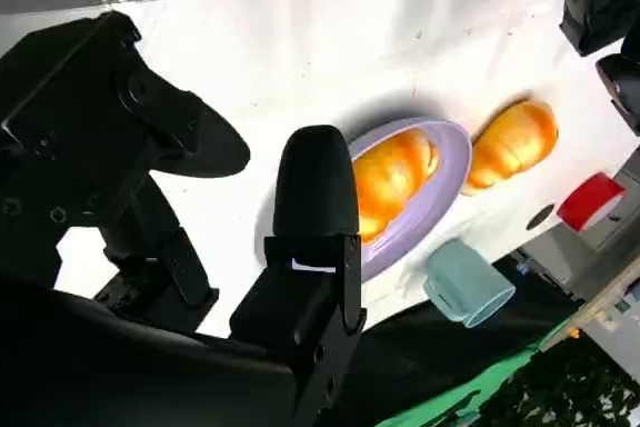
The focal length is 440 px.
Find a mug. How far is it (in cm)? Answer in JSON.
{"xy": [467, 289], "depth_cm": 52.3}
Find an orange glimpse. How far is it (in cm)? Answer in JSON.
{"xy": [393, 169], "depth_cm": 29.6}
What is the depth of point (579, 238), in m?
1.988
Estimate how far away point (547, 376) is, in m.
3.713
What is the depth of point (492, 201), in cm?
53.4
